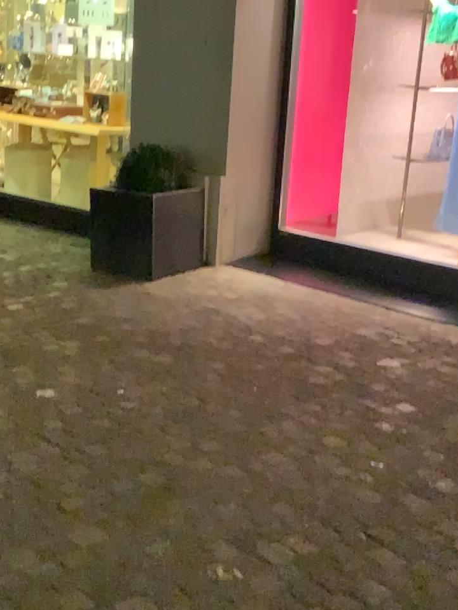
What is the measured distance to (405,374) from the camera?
442 cm

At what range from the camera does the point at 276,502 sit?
10.4 feet

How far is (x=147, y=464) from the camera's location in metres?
3.42

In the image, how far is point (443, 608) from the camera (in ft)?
8.54

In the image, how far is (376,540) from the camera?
2.95 metres

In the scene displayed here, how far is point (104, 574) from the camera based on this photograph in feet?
8.89

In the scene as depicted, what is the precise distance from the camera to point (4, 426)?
3677 mm

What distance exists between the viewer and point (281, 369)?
14.4 feet
